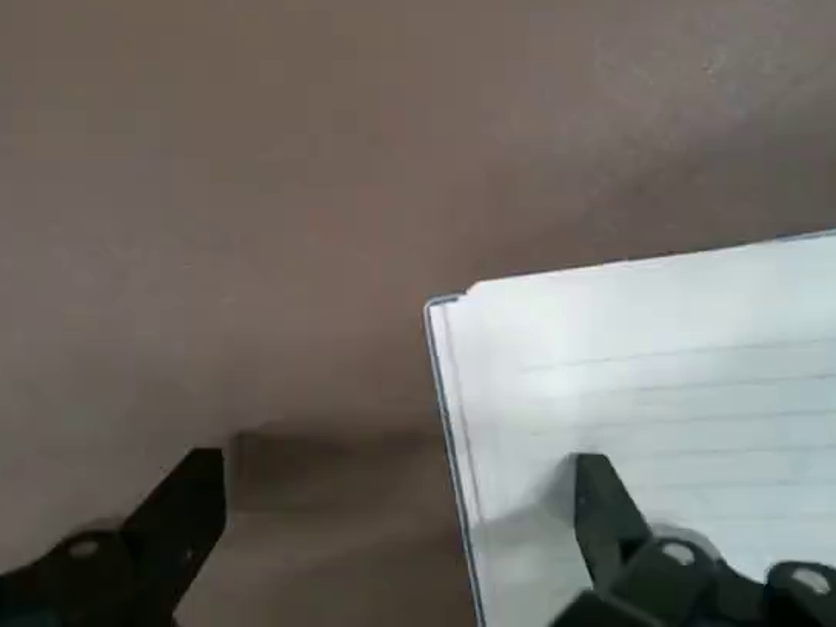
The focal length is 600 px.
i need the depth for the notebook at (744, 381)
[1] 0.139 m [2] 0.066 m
[1]
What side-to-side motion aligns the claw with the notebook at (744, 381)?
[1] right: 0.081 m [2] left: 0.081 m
[1]
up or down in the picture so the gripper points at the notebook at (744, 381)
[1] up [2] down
[1]
